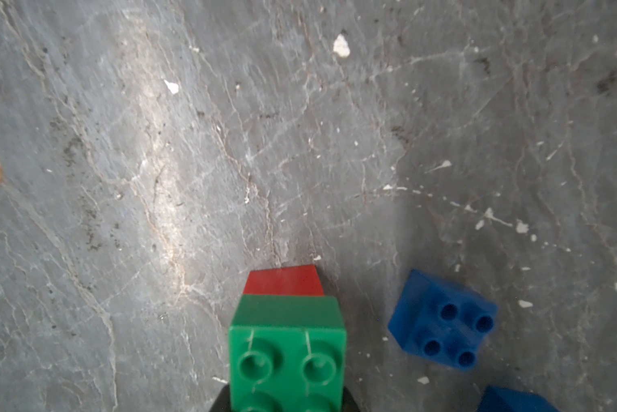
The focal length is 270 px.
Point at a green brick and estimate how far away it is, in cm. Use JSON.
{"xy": [287, 333], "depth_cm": 6.9}
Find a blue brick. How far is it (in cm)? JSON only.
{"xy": [443, 318], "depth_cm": 11.4}
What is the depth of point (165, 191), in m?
0.12
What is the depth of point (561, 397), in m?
0.15
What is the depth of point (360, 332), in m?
0.14
